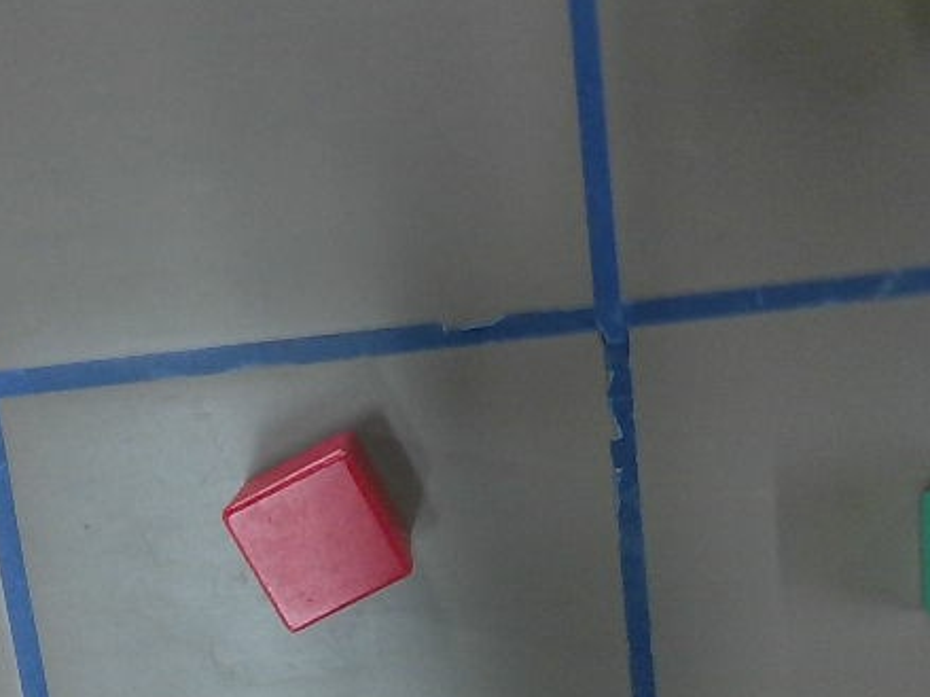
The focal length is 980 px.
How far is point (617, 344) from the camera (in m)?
0.369
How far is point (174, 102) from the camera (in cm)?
35.2
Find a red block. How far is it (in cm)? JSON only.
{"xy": [320, 539], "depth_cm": 33.1}
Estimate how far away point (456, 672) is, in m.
0.392
